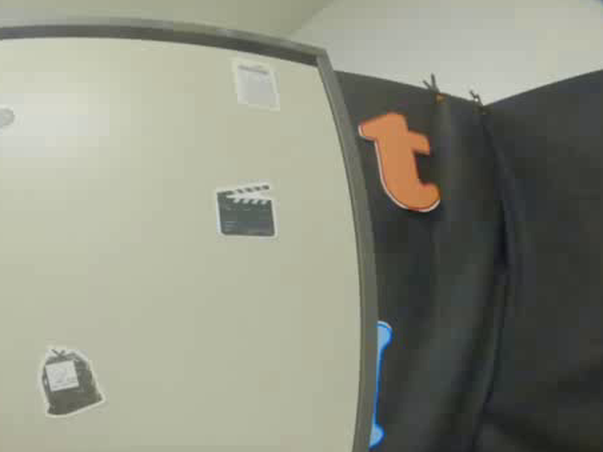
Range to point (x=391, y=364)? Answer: Depth: 30.0 in.
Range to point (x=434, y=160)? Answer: Depth: 33.9 in.
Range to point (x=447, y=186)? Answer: Depth: 33.3 in.
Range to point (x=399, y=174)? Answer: Depth: 32.6 in.
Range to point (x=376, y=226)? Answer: Depth: 32.1 in.
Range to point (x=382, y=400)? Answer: Depth: 29.4 in.
